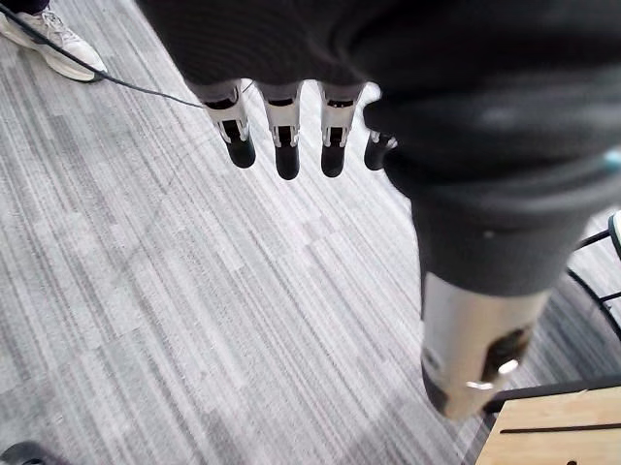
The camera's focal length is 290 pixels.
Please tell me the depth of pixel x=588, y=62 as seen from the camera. 4.5 centimeters
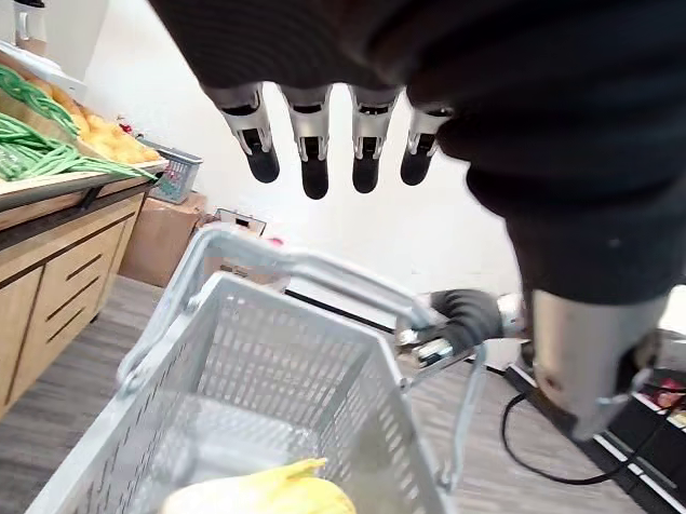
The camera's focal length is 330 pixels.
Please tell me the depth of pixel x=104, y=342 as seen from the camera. 121.8 centimeters
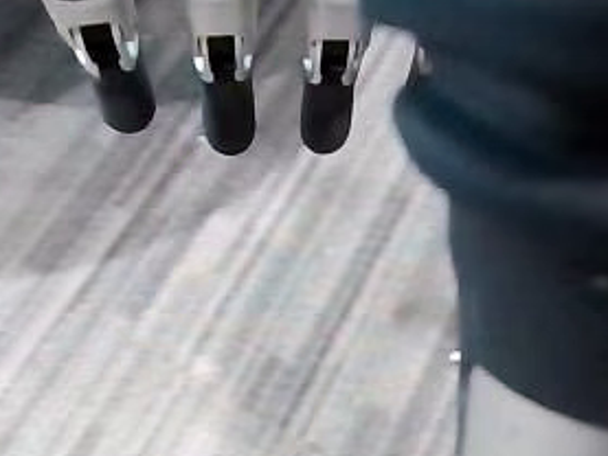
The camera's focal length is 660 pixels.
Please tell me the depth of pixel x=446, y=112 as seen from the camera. 6.8 centimeters
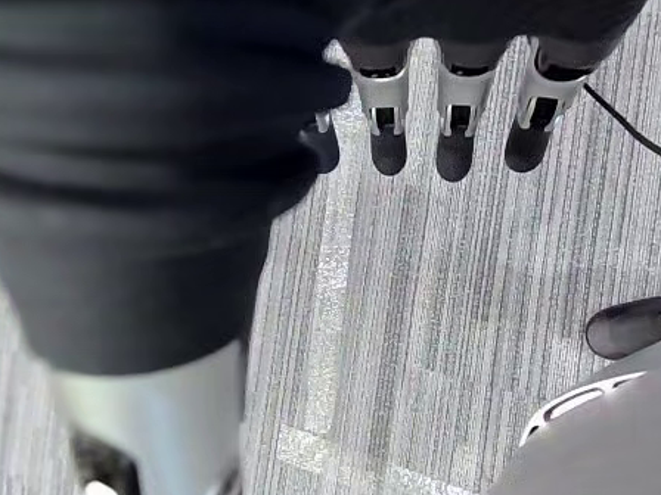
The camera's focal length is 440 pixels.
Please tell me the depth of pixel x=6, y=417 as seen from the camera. 116.0 centimeters
